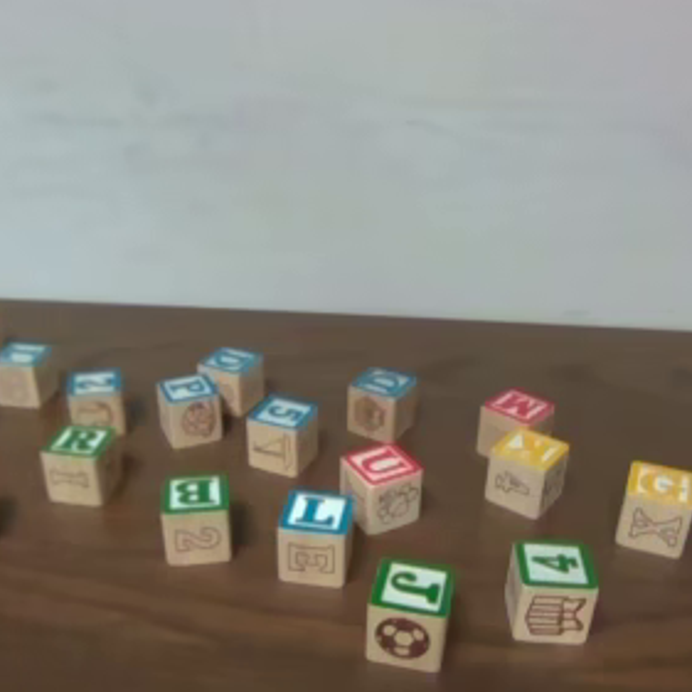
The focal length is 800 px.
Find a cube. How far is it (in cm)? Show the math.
Location: (414, 584)
Endpoints: (399, 667), (417, 562)
Span in pixels = √((417 - 399)² + (667 - 562)²) = 107 px
Real span ≈ 4.2 cm
Depth = focal length × real span / span in pixels = 800 × 4.2 / 107 = 31.4 cm
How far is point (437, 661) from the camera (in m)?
0.313
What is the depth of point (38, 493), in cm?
42.3
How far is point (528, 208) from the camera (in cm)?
56.7
